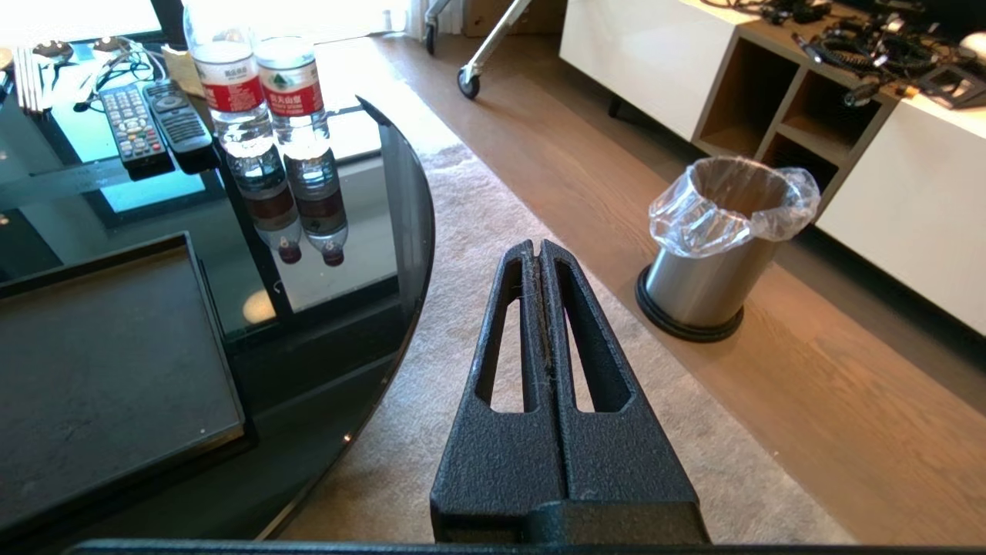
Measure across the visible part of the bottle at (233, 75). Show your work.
Physical span ≈ 5.9 cm
Endpoints: (201, 83), (258, 70)
Apparent span = √((258 - 201)² + (83 - 70)²) = 58 px
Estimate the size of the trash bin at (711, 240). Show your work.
Physical span ≈ 36.2 cm
Endpoints: (654, 324), (763, 165)
Apparent span = √((763 - 654)² + (324 - 165)²) = 193 px
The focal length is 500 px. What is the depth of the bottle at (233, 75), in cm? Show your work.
Distance = focal length × physical span / apparent span = 500 × 5.9 / 58 = 50.9 cm
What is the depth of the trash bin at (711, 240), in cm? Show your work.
Distance = focal length × physical span / apparent span = 500 × 36.2 / 193 = 93.8 cm
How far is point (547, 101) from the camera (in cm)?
169.4
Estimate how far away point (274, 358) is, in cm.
40.4
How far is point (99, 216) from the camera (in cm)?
51.1
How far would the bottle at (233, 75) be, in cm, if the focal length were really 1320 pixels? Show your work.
Distance = focal length × physical span / apparent span = 1320 × 5.9 / 58 = 134.3 cm
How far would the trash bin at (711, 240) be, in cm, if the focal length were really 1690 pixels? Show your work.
Distance = focal length × physical span / apparent span = 1690 × 36.2 / 193 = 317.0 cm
